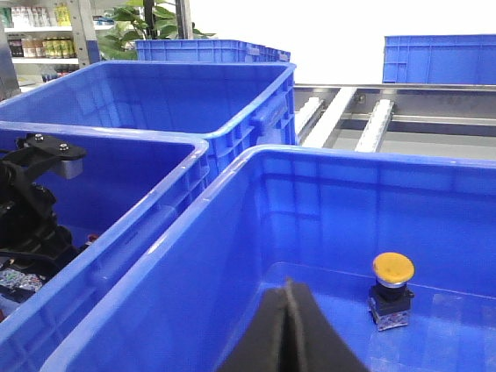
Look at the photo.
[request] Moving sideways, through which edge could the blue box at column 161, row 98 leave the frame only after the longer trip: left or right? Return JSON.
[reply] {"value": "right"}
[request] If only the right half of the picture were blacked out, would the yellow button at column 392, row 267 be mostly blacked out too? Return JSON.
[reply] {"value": "yes"}
